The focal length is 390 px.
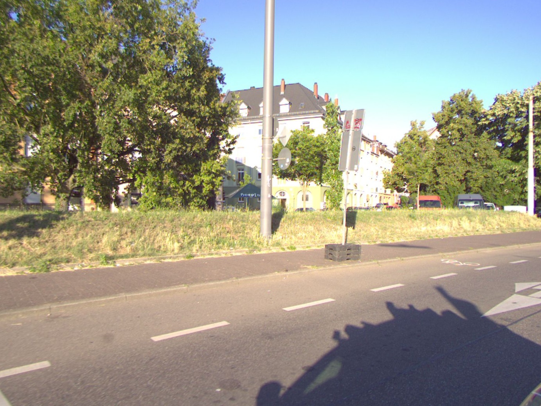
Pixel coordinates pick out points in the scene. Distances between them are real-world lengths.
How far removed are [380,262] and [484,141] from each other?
45.1 m

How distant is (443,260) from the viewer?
10194 millimetres

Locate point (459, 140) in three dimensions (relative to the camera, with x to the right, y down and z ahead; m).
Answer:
(22.82, -7.37, 49.89)

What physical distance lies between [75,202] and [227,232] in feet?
57.1

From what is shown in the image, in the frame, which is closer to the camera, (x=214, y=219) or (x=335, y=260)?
(x=335, y=260)

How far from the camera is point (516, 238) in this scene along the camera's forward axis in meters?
16.0

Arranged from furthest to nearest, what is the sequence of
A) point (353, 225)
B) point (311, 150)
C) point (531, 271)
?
1. point (311, 150)
2. point (353, 225)
3. point (531, 271)

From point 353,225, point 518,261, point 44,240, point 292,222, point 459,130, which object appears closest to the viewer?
point 44,240

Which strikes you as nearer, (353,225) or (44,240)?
(44,240)

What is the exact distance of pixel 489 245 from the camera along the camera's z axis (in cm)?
1313

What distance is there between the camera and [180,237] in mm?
9703

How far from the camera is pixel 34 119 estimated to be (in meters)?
15.6

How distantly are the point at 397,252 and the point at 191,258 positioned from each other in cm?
555

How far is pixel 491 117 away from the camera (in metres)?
46.9

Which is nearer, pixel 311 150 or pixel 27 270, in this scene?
pixel 27 270

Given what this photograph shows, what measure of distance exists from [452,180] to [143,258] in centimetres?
4757

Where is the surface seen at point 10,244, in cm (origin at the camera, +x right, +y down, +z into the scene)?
(-504, 77, 708)

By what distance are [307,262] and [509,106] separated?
47.2 meters

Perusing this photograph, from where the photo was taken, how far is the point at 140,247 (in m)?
8.54

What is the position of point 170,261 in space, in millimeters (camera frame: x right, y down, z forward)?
(-2139, 1196, 8081)

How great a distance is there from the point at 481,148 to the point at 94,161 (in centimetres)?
4630

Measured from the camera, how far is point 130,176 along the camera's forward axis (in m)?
19.4

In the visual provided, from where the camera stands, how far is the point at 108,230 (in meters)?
8.72
